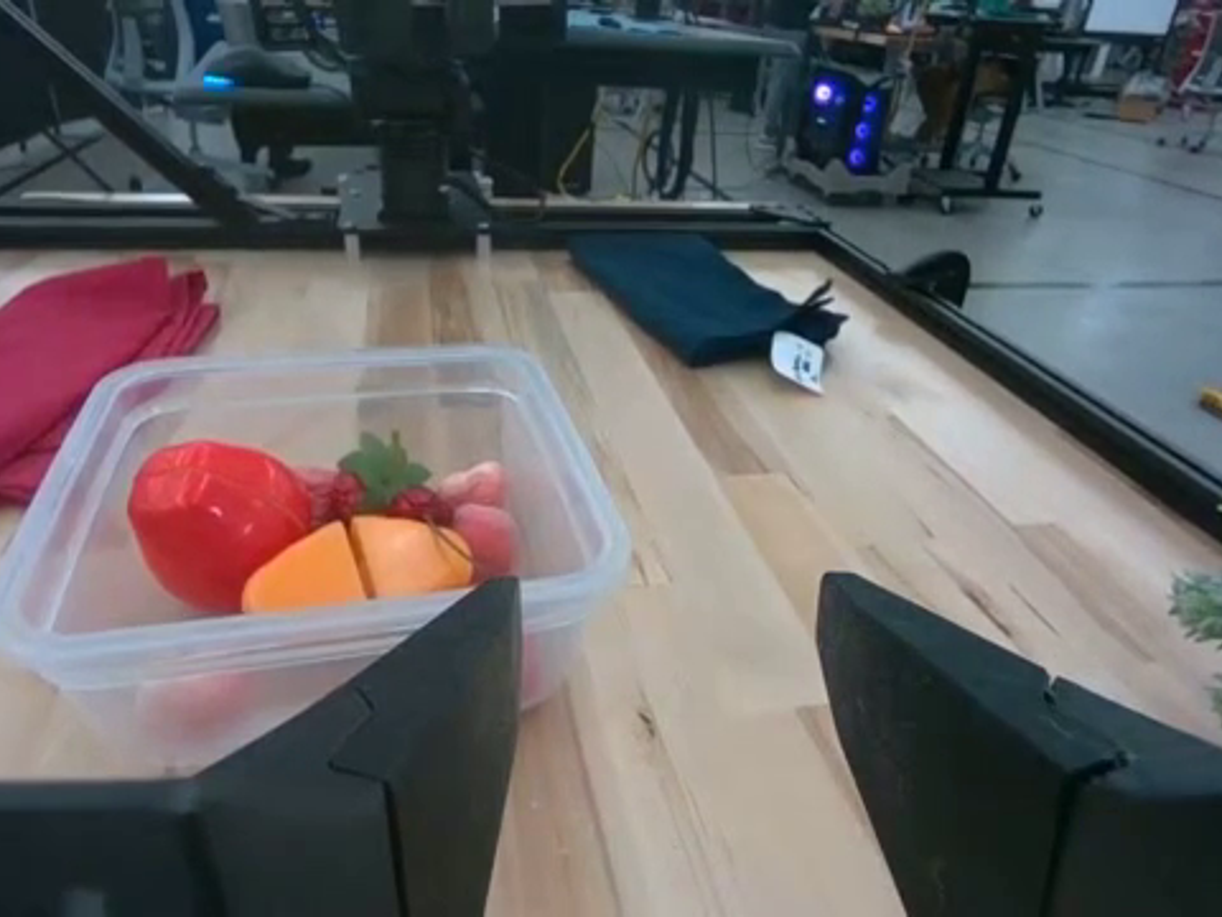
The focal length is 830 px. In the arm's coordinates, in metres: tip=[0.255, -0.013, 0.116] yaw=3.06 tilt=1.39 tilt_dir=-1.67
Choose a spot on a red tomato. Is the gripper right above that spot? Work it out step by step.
Red tomato: pixel (220, 508)
Where the gripper would land: below the picture
Error right in the picture ≈ -0.127 m
Error up in the picture ≈ 0.147 m
Picture right, in the arm's axes = (cos(yaw), sin(yaw)) = (cos(3.06), sin(3.06)) = (-0.997, 0.082)
Picture up, in the arm's axes = (-sin(yaw), cos(yaw)) = (-0.082, -0.997)
Move = error right * picture right + error up * picture up = -0.127 * (-0.997, 0.082) + 0.147 * (-0.082, -0.997) = (0.115, -0.157) m
Goal = tip + move = (0.255, -0.013) + (0.115, -0.157) = (0.370, -0.170) m
Distance to move = sqrt(0.115^2 + (-0.157)^2) = 0.195 m
Lined up (within 0.02 m)? 0.195 >= 0.02, so no
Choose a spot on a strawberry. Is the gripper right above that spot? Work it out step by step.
Strawberry: pixel (418, 505)
Where the gripper would land: below the picture
Error right in the picture ≈ -0.065 m
Error up in the picture ≈ 0.174 m
Picture right, in the arm's axes = (cos(yaw), sin(yaw)) = (cos(3.06), sin(3.06)) = (-0.997, 0.082)
Picture up, in the arm's axes = (-sin(yaw), cos(yaw)) = (-0.082, -0.997)
Move = error right * picture right + error up * picture up = -0.065 * (-0.997, 0.082) + 0.174 * (-0.082, -0.997) = (0.051, -0.179) m
Goal = tip + move = (0.255, -0.013) + (0.051, -0.179) = (0.306, -0.192) m
Distance to move = sqrt(0.051^2 + (-0.179)^2) = 0.186 m
Lined up (within 0.02 m)? 0.186 >= 0.02, so no
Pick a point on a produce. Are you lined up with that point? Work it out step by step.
Produce: pixel (311, 574)
Where the gripper would land: below the picture
Error right in the picture ≈ -0.093 m
Error up in the picture ≈ 0.131 m
Picture right, in the arm's axes = (cos(yaw), sin(yaw)) = (cos(3.06), sin(3.06)) = (-0.997, 0.082)
Picture up, in the arm's axes = (-sin(yaw), cos(yaw)) = (-0.082, -0.997)
Move = error right * picture right + error up * picture up = -0.093 * (-0.997, 0.082) + 0.131 * (-0.082, -0.997) = (0.082, -0.138) m
Goal = tip + move = (0.255, -0.013) + (0.082, -0.138) = (0.337, -0.151) m
Distance to move = sqrt(0.082^2 + (-0.138)^2) = 0.161 m
Lined up (within 0.02 m)? 0.161 >= 0.02, so no
